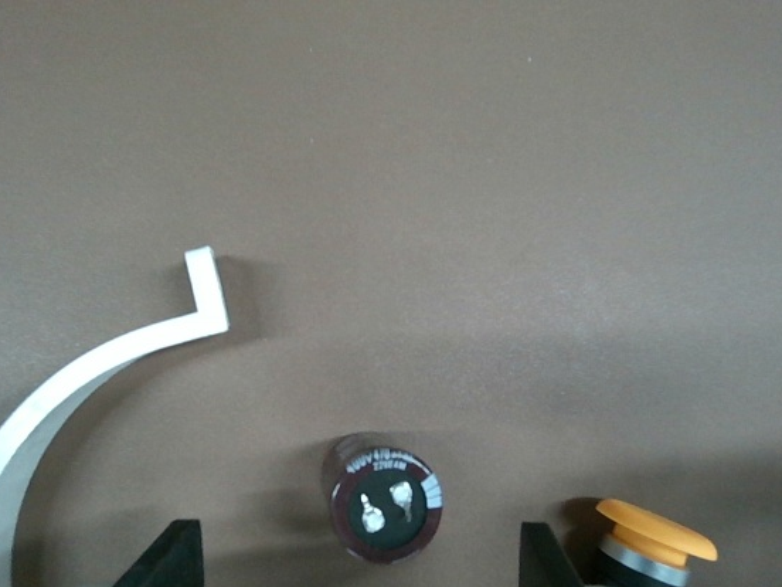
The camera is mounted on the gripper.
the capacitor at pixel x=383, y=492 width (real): 2.9 cm.
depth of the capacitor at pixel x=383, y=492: 14.2 cm.
